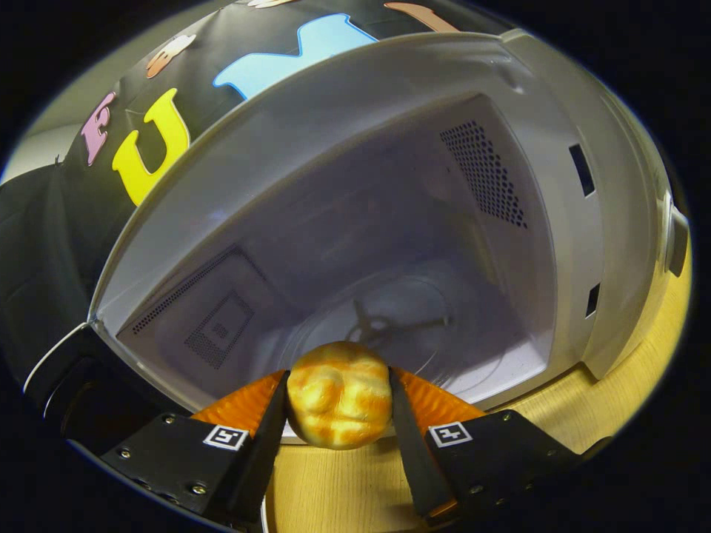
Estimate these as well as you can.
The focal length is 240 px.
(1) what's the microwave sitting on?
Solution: it's sitting on a light wooden surface.
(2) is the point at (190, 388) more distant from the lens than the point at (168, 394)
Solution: yes
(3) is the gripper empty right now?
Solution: no, it's holding something round and golden brown.
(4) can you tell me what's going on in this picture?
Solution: a gripper is holding a golden-brown bun-like item in front of an open, empty microwave on a wooden surface, with colorful letters on a dark background behind it.
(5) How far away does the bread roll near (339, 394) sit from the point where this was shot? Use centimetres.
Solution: 10.1 centimetres
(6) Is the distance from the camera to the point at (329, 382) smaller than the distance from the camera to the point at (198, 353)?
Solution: yes
